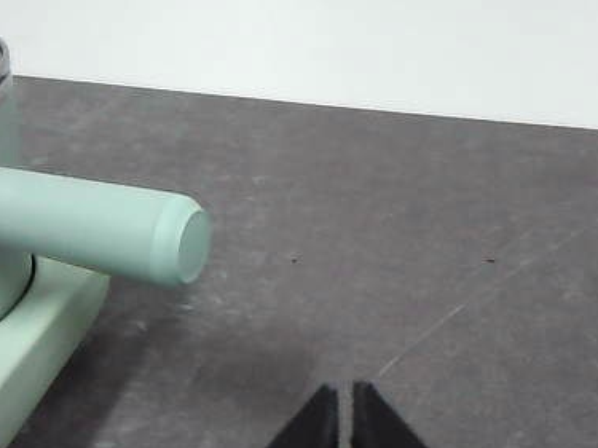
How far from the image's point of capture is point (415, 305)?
0.411m

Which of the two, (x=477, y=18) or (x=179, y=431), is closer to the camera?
(x=179, y=431)

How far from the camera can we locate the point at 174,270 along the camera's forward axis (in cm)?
22.9

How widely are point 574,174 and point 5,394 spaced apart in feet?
1.617

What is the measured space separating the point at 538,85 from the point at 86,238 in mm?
572

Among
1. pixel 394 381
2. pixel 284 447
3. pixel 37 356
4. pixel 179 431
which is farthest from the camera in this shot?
pixel 394 381

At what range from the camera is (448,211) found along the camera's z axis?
52.5 cm

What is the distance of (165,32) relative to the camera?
28.64 inches

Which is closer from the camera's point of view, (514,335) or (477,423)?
(477,423)

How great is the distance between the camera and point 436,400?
339 mm

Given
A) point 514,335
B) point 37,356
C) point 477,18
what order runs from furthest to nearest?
1. point 477,18
2. point 514,335
3. point 37,356

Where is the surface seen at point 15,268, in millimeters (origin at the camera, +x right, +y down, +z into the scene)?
(-110, 17, 287)

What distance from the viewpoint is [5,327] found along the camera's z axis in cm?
28.2

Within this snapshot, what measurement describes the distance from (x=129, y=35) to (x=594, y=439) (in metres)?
0.587

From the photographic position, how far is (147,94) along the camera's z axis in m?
0.729

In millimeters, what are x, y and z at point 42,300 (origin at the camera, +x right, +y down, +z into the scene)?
(-104, 31, 299)

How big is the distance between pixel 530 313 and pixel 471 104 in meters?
0.354

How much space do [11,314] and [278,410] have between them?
0.121m

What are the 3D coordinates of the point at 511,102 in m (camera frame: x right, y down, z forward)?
(0.211, -0.121, 0.708)

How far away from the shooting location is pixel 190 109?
69.6cm

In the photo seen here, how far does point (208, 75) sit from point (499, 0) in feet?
0.967

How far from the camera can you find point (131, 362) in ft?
1.166

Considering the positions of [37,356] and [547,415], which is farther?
[547,415]
